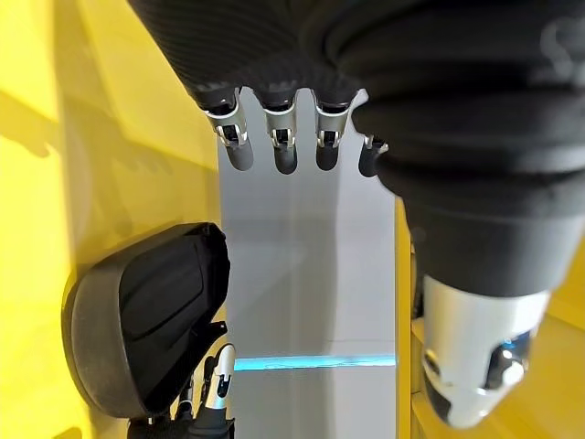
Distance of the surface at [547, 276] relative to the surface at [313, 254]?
62.0 cm.

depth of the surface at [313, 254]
66.8 cm.

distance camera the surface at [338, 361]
70.8 cm.

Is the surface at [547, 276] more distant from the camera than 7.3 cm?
Nope.

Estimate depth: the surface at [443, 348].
6.1 cm.

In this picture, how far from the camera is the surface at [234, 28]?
6.4 cm.

